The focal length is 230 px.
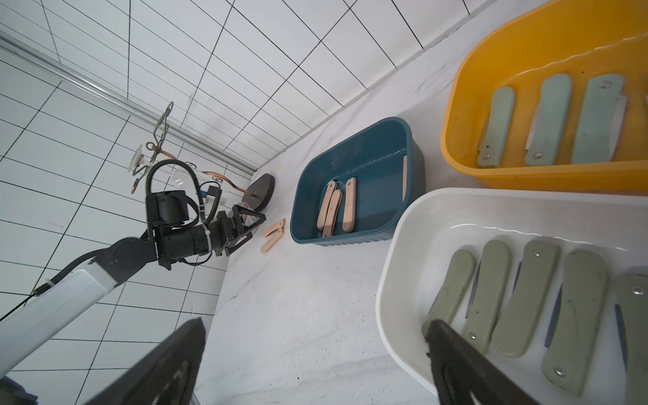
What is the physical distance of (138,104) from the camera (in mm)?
740

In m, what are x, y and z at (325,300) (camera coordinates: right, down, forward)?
(0.019, 0.156, 0.389)

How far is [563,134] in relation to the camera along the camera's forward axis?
8.55 inches

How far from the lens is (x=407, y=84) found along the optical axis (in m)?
0.416

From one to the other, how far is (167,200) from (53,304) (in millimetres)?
202

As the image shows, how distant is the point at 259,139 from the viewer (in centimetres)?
79.0

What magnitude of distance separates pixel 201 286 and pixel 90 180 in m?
0.436

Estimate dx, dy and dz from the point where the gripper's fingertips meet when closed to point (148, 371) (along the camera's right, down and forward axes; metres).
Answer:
(-0.049, -0.004, -0.029)

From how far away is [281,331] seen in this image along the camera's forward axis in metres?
0.450

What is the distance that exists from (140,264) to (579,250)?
21.62 inches

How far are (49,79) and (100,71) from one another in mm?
150

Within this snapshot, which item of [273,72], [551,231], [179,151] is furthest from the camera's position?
[179,151]

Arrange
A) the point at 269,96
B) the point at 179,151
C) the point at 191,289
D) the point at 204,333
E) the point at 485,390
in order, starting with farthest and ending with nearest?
1. the point at 179,151
2. the point at 191,289
3. the point at 269,96
4. the point at 204,333
5. the point at 485,390

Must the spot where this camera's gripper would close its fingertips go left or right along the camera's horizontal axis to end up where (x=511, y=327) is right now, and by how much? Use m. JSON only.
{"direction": "right", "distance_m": 0.170}

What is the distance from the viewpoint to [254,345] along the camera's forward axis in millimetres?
507

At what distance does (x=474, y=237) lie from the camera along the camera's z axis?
0.246m

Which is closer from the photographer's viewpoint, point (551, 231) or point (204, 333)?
point (204, 333)

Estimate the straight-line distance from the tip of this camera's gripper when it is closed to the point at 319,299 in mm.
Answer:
325

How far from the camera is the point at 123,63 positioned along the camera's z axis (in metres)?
0.601

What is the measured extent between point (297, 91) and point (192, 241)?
1.349 ft

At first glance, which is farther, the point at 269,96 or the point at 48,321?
the point at 269,96

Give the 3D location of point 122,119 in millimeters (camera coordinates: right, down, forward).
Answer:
(-622, -251, 731)

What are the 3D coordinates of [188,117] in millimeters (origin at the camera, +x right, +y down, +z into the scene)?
(-420, -263, 756)

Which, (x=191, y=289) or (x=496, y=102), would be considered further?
(x=191, y=289)

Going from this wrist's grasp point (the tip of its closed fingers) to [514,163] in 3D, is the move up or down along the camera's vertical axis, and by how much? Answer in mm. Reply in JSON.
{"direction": "up", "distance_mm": 89}

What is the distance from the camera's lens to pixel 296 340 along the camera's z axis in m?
0.411

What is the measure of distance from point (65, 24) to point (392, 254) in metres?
0.851
